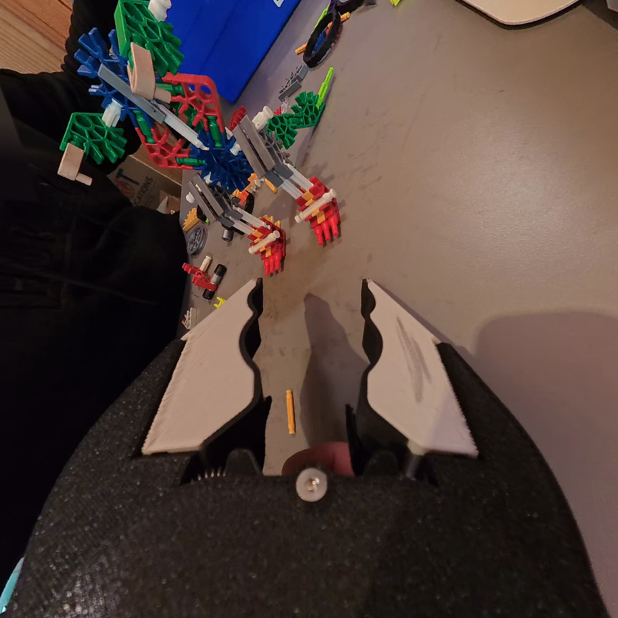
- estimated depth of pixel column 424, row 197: 0.15 m
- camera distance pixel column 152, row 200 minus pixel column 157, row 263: 2.55 m
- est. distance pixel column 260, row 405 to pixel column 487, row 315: 0.10 m
